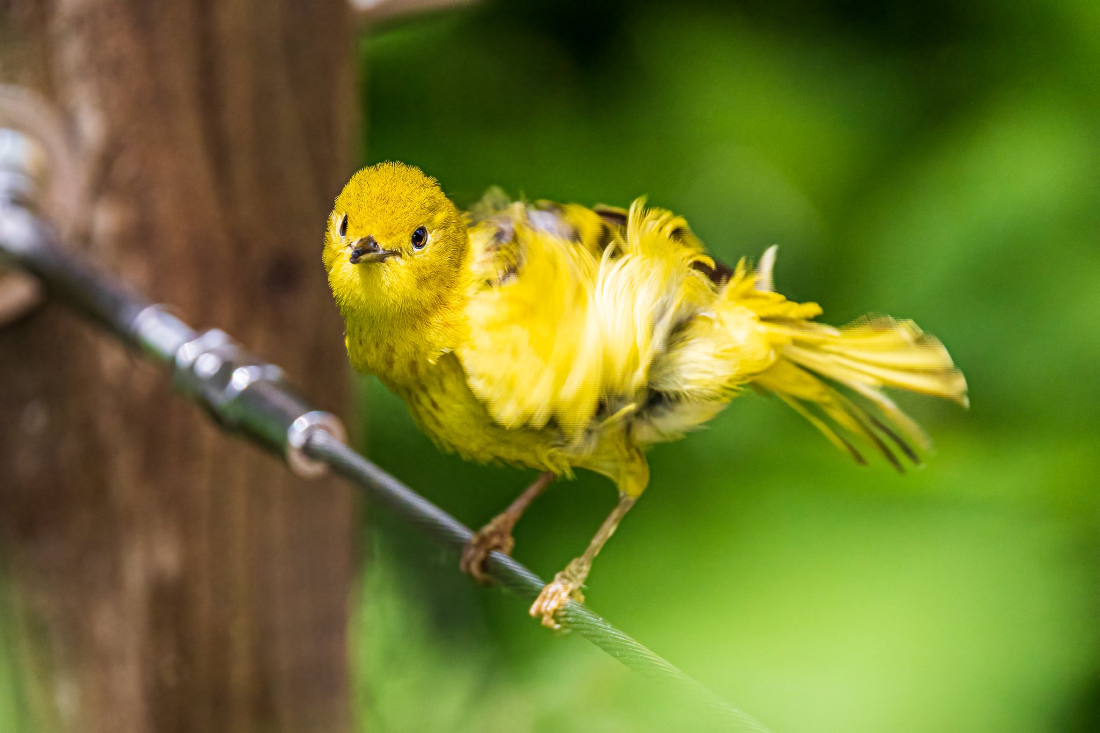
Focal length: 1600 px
As far as I can tell, the yellow bird is 10 inches from the camera.
